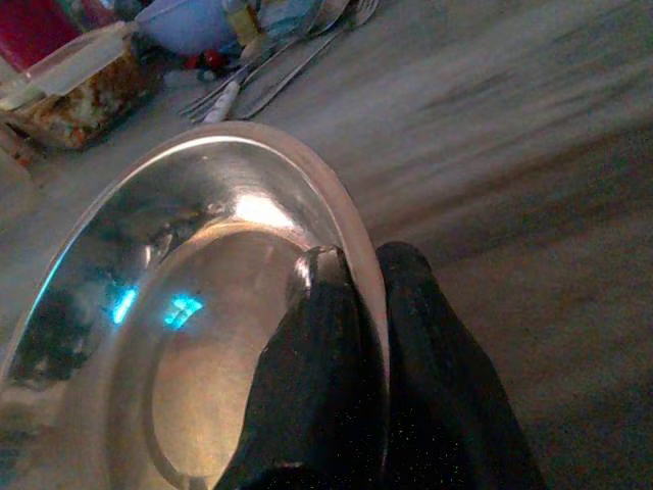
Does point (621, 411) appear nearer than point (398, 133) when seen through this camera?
Yes

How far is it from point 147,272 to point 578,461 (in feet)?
0.519

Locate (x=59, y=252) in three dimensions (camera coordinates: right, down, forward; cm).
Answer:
(-10.9, 0.6, 16.8)

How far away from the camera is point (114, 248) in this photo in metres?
0.168

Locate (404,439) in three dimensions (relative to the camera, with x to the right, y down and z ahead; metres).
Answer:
(0.011, 0.030, 0.061)

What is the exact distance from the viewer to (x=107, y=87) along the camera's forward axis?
15.27 inches

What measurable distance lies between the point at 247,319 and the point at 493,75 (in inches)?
6.40

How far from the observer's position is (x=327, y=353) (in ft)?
0.202

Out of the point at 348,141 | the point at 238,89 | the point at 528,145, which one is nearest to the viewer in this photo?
the point at 528,145

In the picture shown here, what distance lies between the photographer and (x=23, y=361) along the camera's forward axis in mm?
160

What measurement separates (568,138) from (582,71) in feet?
0.147

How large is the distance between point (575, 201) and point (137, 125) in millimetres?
371

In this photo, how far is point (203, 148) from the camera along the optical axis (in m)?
0.137

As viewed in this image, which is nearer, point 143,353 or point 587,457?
point 587,457

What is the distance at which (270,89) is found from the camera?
1.000 ft

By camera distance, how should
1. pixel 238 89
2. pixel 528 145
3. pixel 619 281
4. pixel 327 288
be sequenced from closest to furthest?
pixel 327 288 < pixel 619 281 < pixel 528 145 < pixel 238 89

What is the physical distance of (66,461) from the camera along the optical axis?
0.147 meters

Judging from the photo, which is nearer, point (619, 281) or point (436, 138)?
point (619, 281)

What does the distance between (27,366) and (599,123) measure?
23.4cm

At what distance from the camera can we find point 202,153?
0.139m

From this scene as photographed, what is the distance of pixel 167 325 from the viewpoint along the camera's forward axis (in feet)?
0.533

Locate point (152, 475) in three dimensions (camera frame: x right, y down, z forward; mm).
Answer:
(-57, 78, 135)
